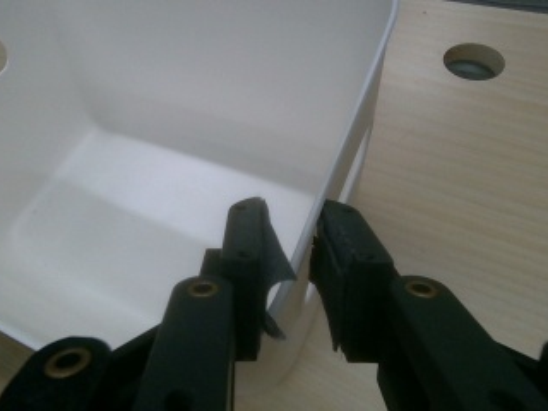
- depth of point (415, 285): 7 cm
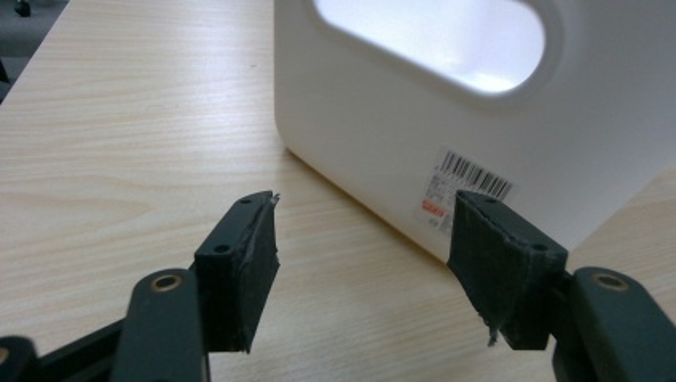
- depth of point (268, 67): 29 cm
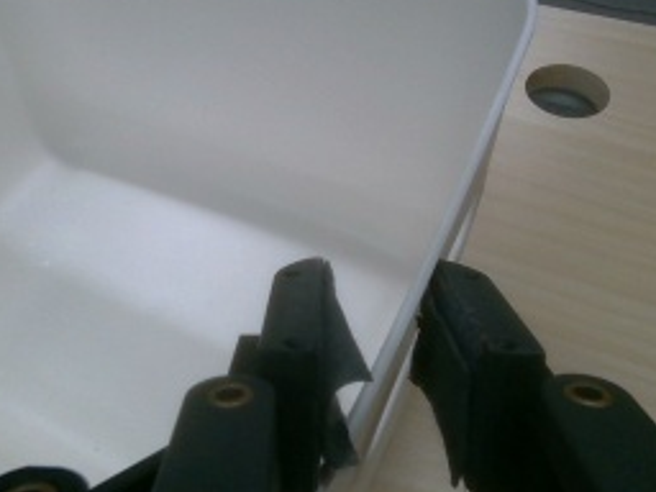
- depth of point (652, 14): 131 cm
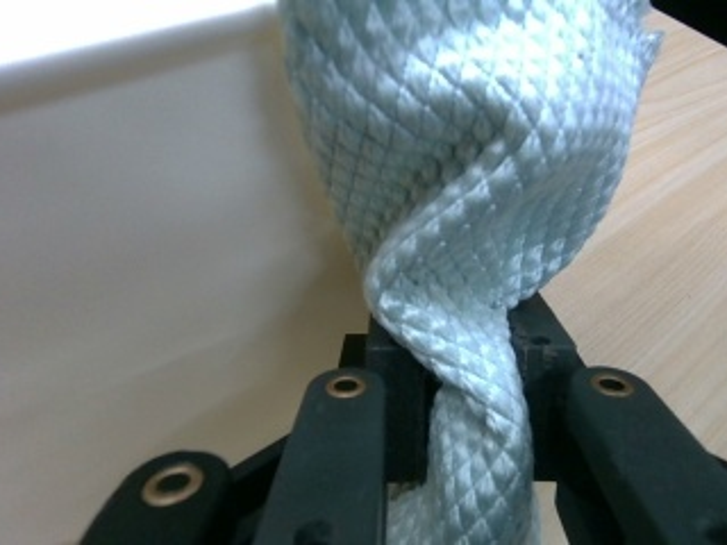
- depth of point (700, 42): 35 cm
